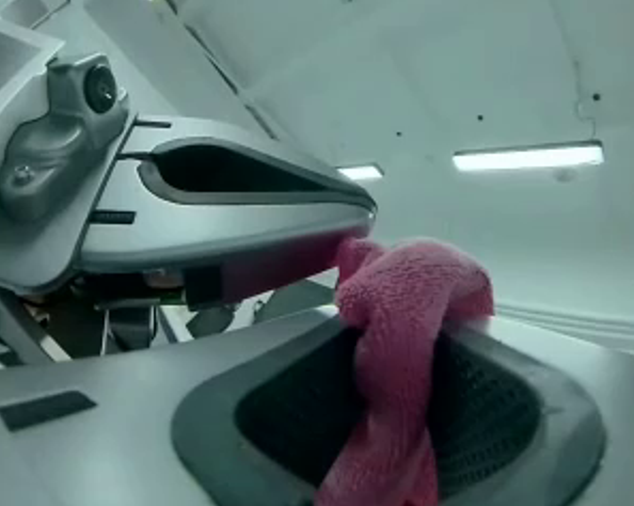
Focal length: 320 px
Question: Looking at this photo, what's the depth of the spot at <327, 1>? Use m.
Answer: 2.22

Question: In this image, is the spot at <553, 285> over 1 m away from the camera?
Answer: Yes.

Question: What depth would a depth sensor at the camera report for the spot at <419, 30>? Use m.
Answer: 1.97

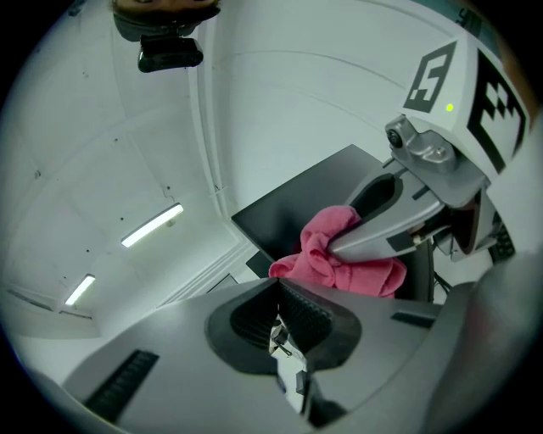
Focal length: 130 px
Question: Looking at this photo, what's the depth of the spot at <226, 101>? Use m.
Answer: 1.25

Question: In this image, is the spot at <240, 244> over 2 m away from the camera?
Answer: Yes.

Question: What depth would a depth sensor at the camera report for the cloth at pixel <338, 264>? Use m.
Answer: 0.11

